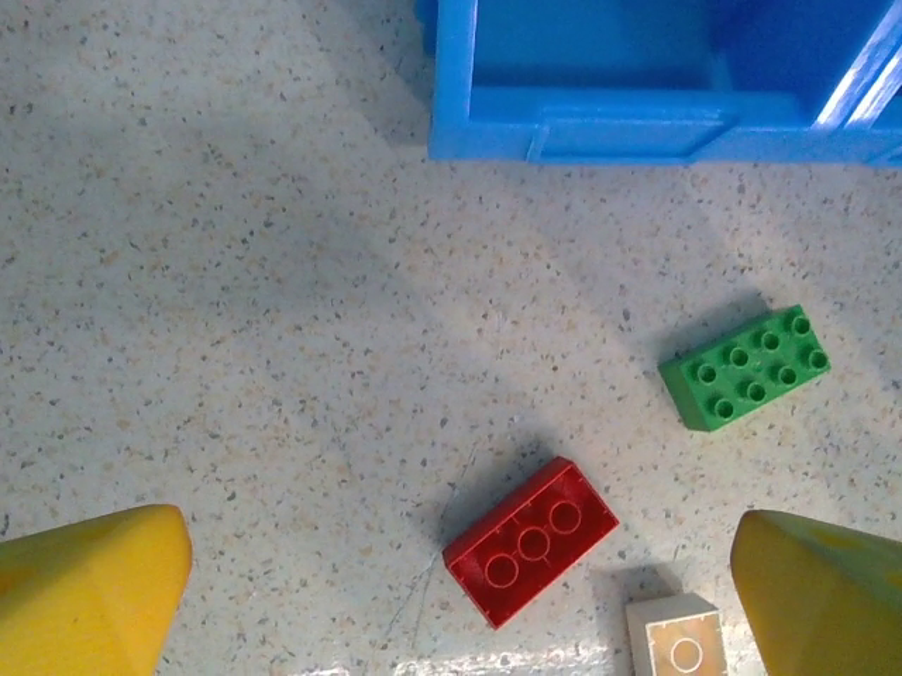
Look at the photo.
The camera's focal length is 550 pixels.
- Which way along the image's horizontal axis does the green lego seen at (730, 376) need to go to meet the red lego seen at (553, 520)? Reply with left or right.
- Left.
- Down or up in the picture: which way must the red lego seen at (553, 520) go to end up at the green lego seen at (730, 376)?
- Up.
